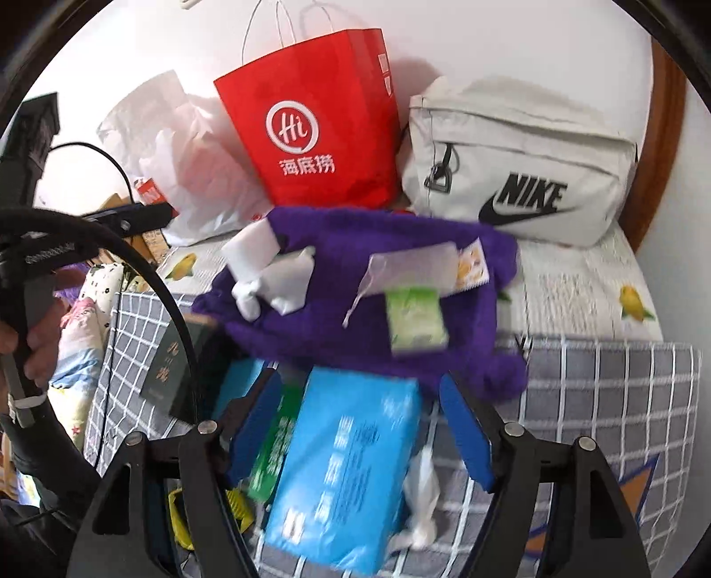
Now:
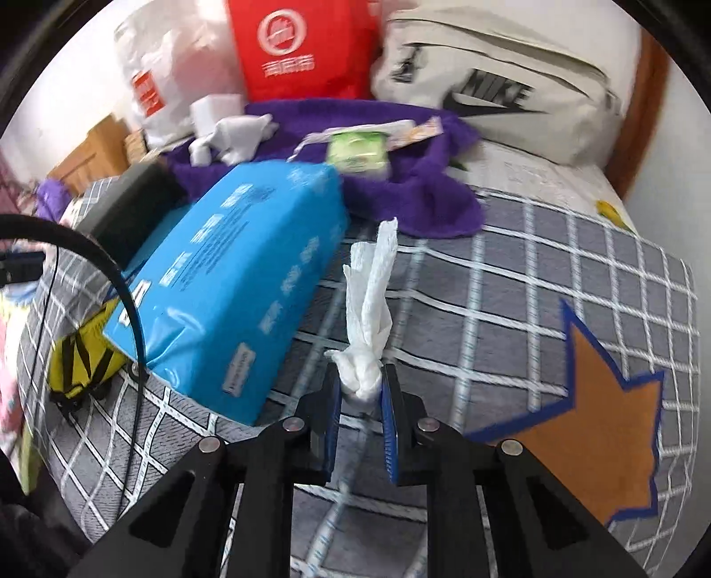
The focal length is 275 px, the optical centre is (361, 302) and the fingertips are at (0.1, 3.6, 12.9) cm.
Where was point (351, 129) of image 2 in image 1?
[401, 275]
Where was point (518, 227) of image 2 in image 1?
[554, 374]
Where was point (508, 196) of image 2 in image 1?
[548, 343]
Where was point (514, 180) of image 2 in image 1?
[550, 298]
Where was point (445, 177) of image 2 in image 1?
[501, 360]
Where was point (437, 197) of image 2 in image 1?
[494, 381]
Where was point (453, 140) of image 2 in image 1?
[497, 277]
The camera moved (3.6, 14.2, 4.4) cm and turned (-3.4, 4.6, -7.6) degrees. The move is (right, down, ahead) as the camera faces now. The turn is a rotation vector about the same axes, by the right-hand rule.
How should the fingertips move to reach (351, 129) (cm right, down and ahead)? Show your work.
Match in image 1: (401, 275)
Lens distortion: too large to triangulate
Depth by eye ≈ 23.3 cm
Right of the camera ≈ -1.0 cm
Down from the camera ≈ -17.2 cm
From the fingertips = (right, down, depth) - fingertips = (-1.0, -17.2, 23.3) - (0.1, 3.6, 12.9) = (-1.1, -20.8, 10.4) cm
Between the fingers? no
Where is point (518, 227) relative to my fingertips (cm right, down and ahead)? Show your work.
Match in image 1: (554, 374)
Lens distortion: too large to triangulate
Depth by eye ≈ 18.8 cm
Right of the camera ≈ 12.6 cm
Down from the camera ≈ -6.0 cm
From the fingertips = (right, down, depth) - fingertips = (12.6, -6.0, 18.8) - (0.1, 3.6, 12.9) = (12.5, -9.6, 5.9) cm
Between the fingers? no
